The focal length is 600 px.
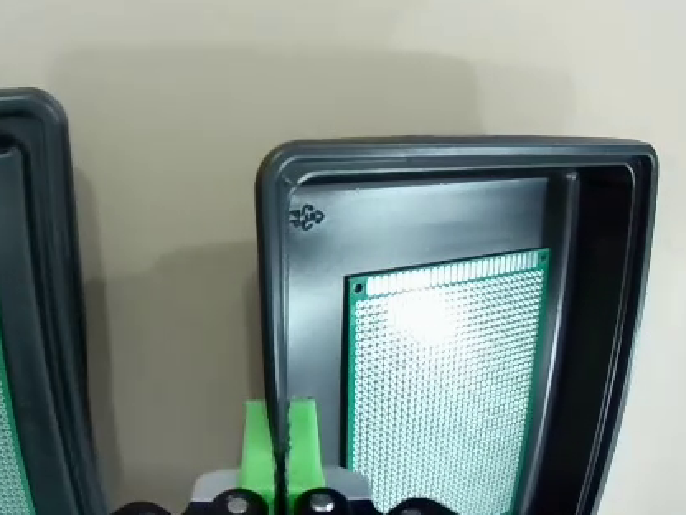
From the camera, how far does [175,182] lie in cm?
17.1

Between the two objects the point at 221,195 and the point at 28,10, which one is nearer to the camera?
the point at 28,10

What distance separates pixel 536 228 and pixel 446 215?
35 millimetres

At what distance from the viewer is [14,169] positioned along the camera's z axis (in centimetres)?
14.6

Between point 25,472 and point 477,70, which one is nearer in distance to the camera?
point 25,472

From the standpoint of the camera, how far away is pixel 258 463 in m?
0.12

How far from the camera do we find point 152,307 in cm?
17.6

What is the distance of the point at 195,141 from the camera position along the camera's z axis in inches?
6.73

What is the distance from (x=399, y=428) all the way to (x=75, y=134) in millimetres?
131

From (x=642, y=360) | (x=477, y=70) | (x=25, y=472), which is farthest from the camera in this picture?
(x=642, y=360)

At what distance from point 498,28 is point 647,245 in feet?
0.32

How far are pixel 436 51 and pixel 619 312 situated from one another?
107 mm

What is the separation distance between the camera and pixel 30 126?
12.3 centimetres

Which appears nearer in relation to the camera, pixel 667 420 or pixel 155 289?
pixel 155 289

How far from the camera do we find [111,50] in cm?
15.4

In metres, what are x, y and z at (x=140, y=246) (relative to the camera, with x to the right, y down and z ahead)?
(-0.060, -0.003, 0.171)

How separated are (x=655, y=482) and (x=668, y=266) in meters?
0.15

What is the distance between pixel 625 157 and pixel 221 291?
5.14 inches

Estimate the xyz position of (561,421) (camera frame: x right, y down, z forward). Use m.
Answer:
(0.079, 0.058, 0.198)

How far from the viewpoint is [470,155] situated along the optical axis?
0.454ft

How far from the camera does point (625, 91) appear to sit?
9.66 inches

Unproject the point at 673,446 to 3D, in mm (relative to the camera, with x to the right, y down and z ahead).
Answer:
(219, 122, 335)

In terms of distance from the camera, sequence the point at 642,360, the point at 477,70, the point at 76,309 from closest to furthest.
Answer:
the point at 76,309, the point at 477,70, the point at 642,360
